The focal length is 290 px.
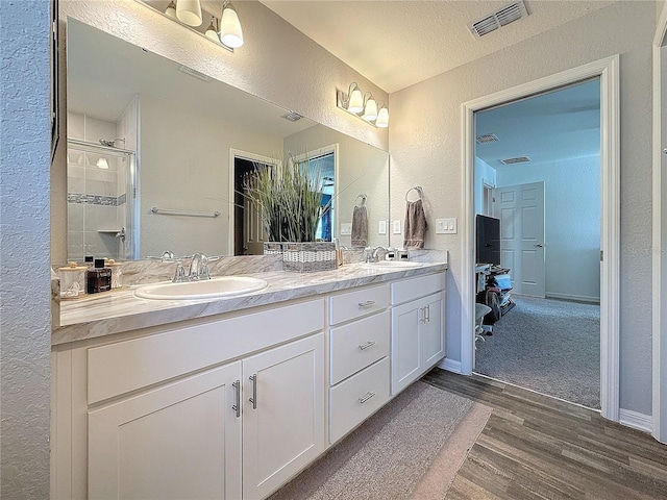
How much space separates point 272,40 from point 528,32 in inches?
62.2

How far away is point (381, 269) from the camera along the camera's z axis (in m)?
1.81

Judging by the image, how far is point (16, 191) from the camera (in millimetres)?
460

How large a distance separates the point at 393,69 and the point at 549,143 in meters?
3.13

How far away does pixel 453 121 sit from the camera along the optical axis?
7.12ft

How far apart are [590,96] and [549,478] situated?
10.6 feet

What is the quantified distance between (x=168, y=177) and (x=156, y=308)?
2.62 feet

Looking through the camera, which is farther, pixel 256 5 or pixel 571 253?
pixel 571 253

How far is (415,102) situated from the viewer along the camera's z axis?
7.79ft

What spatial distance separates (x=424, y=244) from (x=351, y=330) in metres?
1.23

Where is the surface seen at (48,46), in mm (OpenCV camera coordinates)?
(-482, -345, 491)

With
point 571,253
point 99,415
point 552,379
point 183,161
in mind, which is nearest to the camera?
point 99,415

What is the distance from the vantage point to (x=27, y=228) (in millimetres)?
467

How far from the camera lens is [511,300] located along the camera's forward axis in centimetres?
450

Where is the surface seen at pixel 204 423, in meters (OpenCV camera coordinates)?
(-0.38, 0.51, 0.86)

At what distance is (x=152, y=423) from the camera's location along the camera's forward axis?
0.76 metres

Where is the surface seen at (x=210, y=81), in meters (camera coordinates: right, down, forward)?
(-0.60, -0.82, 1.42)

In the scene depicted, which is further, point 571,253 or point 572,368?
point 571,253

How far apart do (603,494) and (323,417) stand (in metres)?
1.13

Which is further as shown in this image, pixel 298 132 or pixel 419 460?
pixel 298 132

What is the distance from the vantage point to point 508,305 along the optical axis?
4066mm

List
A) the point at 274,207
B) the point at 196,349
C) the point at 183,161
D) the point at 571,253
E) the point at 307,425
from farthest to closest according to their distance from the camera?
1. the point at 571,253
2. the point at 274,207
3. the point at 183,161
4. the point at 307,425
5. the point at 196,349

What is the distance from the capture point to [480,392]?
1.88 metres
